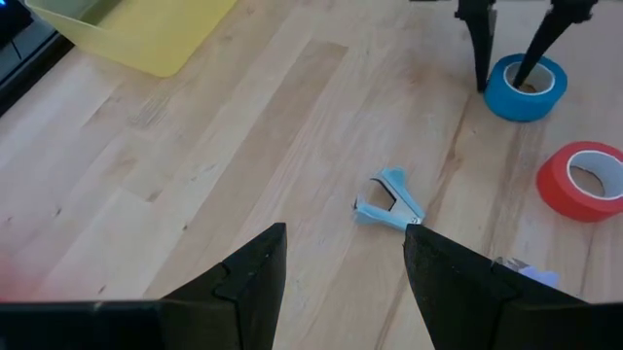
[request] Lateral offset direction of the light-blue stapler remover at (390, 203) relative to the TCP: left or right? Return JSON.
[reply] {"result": "right"}
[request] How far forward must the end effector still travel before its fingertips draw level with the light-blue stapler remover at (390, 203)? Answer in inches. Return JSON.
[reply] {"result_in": 6.0}
